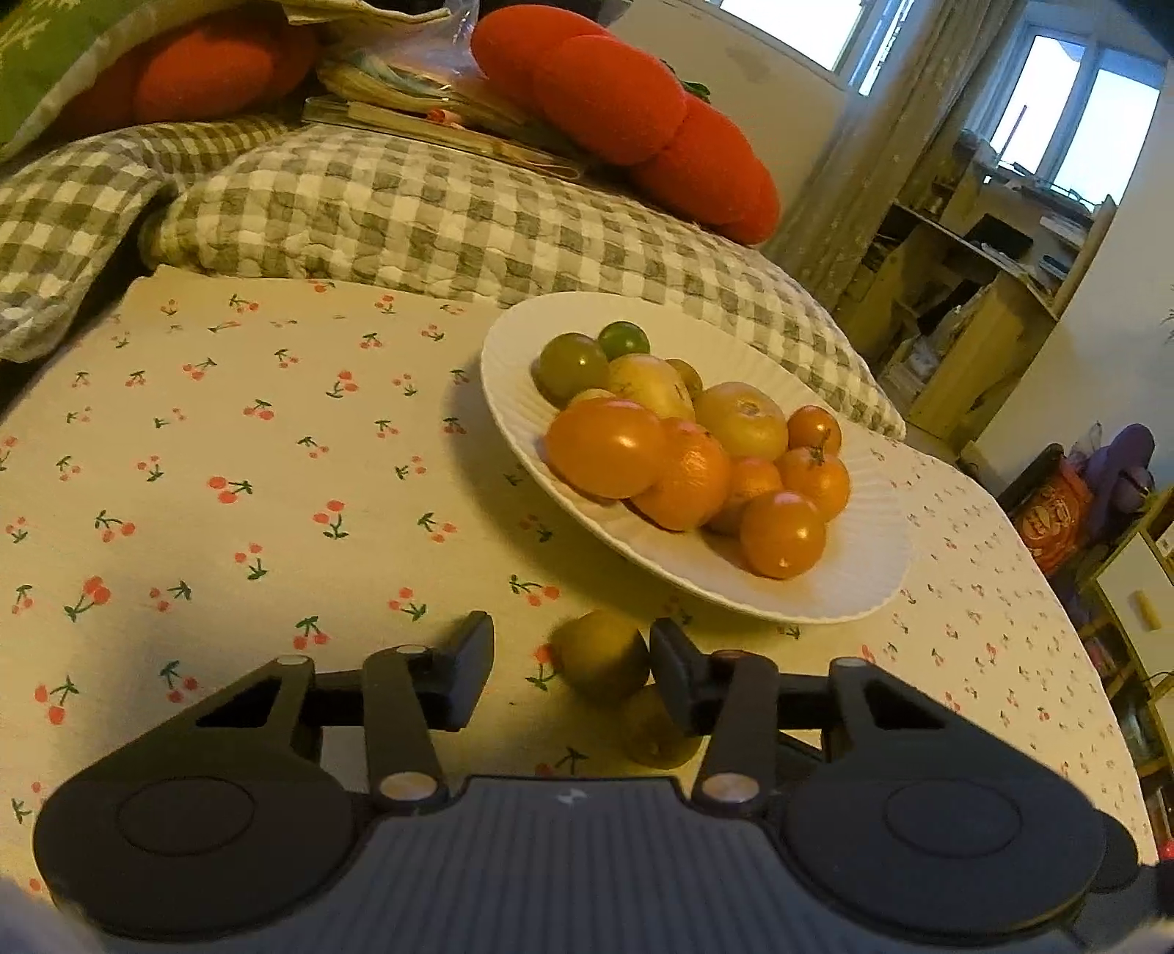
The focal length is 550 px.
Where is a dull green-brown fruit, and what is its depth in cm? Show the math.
Location: (601, 654)
Edge pixels: (584, 615), (620, 700)
Size in pixels = sqrt((620 - 584)^2 + (700 - 615)^2) = 92 px
Actual size ≈ 2.8 cm
Distance = focal length * actual size / size in pixels = 550 * 2.8 / 92 = 16.7 cm
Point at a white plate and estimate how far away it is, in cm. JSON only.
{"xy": [858, 574], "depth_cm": 19.9}
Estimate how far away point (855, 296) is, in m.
2.011
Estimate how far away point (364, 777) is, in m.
0.122
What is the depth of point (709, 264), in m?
0.361
